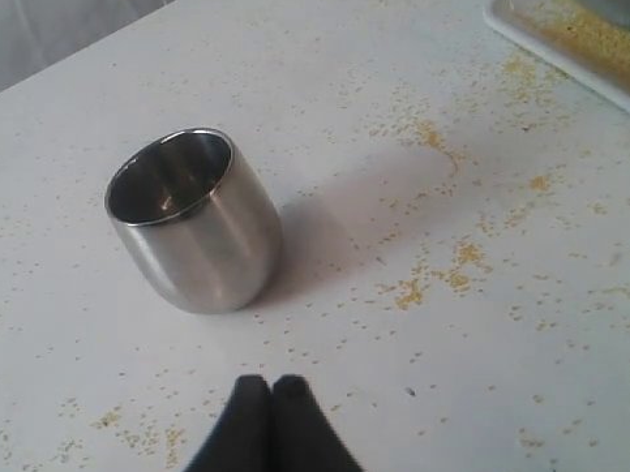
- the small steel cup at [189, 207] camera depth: 0.276 m
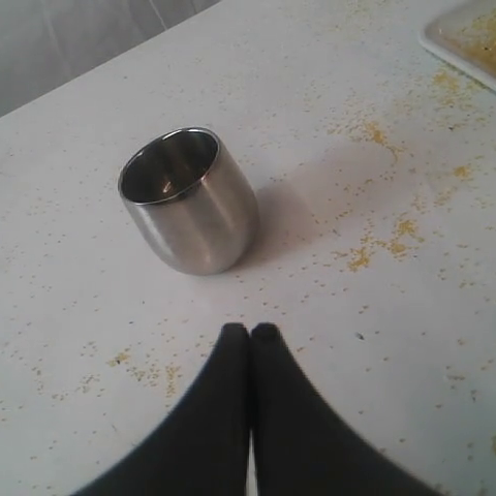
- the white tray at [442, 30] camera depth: 0.430 m
